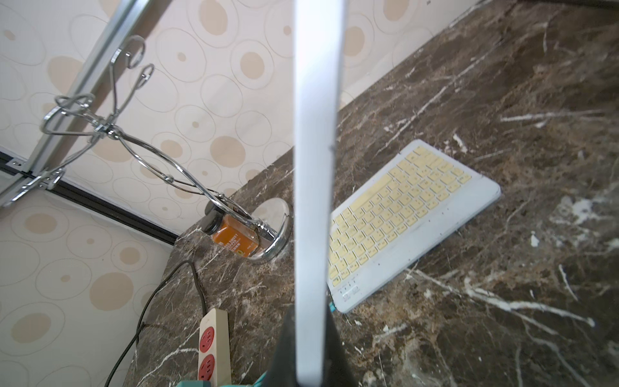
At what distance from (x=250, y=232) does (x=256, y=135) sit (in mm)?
317

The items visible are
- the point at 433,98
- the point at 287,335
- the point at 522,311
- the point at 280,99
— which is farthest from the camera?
the point at 280,99

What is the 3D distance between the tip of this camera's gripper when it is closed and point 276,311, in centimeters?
30.5

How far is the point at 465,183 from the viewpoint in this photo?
278 mm

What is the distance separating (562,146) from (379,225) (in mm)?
216

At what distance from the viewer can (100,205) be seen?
70.1 centimetres

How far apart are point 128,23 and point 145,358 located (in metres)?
0.70

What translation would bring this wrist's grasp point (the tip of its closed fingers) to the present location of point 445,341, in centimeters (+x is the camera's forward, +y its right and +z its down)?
(11.9, 13.6, 8.8)

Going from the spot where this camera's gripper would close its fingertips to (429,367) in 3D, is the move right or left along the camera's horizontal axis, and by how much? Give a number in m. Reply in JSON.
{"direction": "right", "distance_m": 0.119}

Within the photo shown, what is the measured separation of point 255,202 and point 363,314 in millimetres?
411

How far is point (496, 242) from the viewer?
0.23 meters

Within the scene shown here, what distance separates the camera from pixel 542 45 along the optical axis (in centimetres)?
31.7

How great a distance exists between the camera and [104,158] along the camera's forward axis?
63.4 cm

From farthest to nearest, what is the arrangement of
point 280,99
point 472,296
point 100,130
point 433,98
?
point 280,99, point 433,98, point 100,130, point 472,296

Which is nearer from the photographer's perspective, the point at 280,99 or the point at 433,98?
the point at 433,98

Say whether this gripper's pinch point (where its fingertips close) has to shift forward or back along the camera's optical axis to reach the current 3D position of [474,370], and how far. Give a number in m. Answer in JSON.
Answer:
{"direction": "forward", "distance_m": 0.099}

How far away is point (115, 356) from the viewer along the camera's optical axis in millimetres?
587

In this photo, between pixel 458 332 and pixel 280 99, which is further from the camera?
pixel 280 99

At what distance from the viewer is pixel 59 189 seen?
2.105ft

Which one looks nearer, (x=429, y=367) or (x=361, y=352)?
(x=429, y=367)

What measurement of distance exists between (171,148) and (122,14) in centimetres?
30.8

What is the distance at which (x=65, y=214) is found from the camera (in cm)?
64.3

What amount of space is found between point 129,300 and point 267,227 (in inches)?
22.35

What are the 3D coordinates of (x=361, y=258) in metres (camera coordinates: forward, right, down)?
(0.312, 0.077, 0.090)

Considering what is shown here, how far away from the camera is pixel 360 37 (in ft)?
1.70

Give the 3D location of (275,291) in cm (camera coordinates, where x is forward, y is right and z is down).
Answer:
(38.7, -5.8, 16.5)

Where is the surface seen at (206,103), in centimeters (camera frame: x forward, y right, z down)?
(57.7, -27.1, -22.1)
